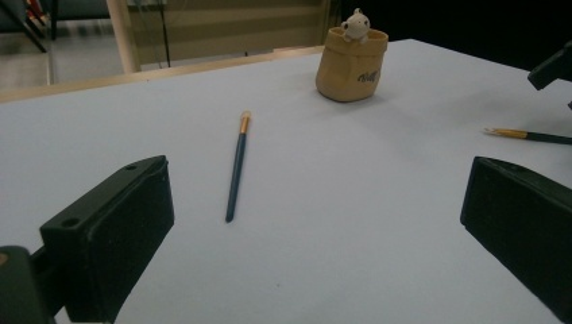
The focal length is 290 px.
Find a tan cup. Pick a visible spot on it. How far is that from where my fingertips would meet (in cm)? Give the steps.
Where the fingertips would meet: pixel (312, 167), depth ≈ 11.2 cm
Tan cup: pixel (350, 61), depth ≈ 34.4 cm
Ahead = object depth − fingertip depth = 34.4 − 11.2 = 23.2 cm
Right of the fingertips ≈ 6.5 cm
Down from the fingertips ≈ -12.1 cm
Total distance = √(ahead² + right² + down²) = √(23.2² + 6.5² + (-12.1)²) = 27.0 cm
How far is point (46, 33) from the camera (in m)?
3.031
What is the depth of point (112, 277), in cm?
6.3
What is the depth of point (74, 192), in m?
0.215
